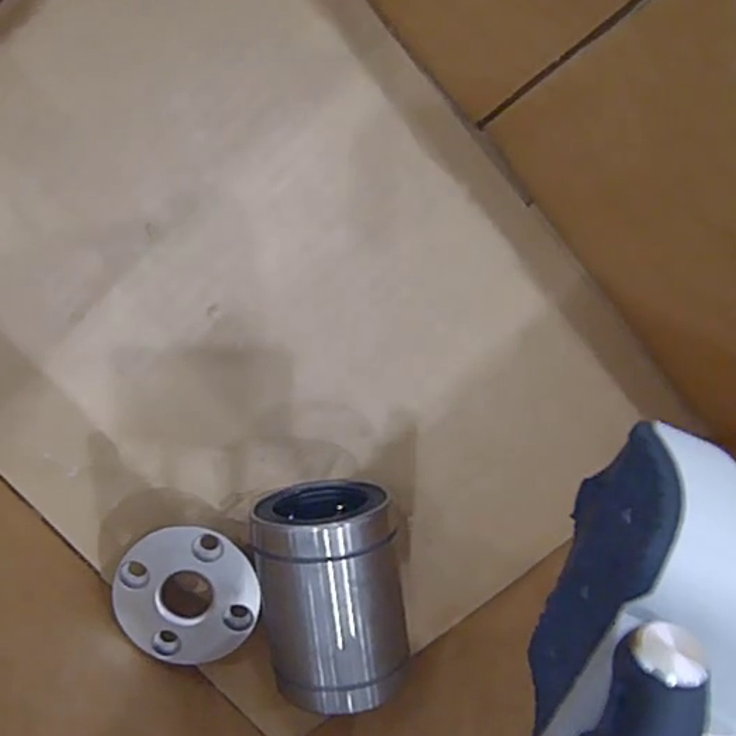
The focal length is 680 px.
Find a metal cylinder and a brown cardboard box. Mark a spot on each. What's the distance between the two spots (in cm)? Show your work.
Metal cylinder: at (328, 557), depth ≈ 21.8 cm
Brown cardboard box: at (165, 242), depth ≈ 24.5 cm
Difference in the image plane ≈ 12.4 cm
Depth difference = 24.5 - 21.8 = 2.7 cm
Total distance = √(difference in the image plane² + depth difference²) = √(12.4² + 2.7²) = 12.7 cm
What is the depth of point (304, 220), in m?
0.243
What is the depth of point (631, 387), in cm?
25.5
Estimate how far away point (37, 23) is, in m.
0.227
